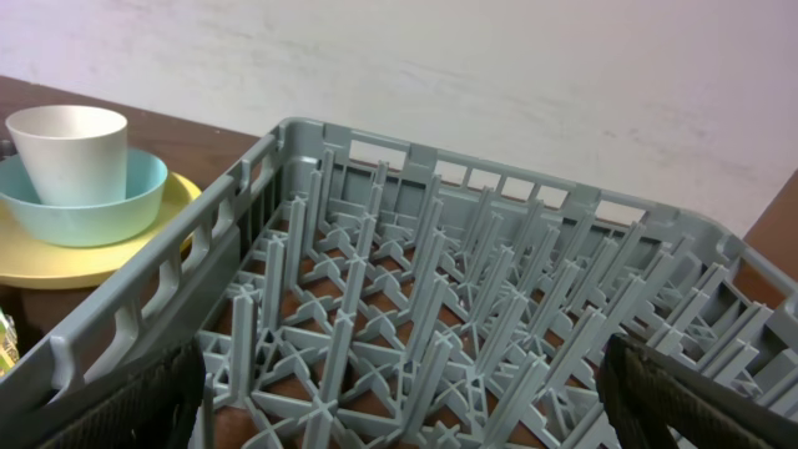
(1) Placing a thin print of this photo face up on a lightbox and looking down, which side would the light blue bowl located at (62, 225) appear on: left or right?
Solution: Left
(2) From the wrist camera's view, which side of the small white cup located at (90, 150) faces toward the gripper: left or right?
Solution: Right
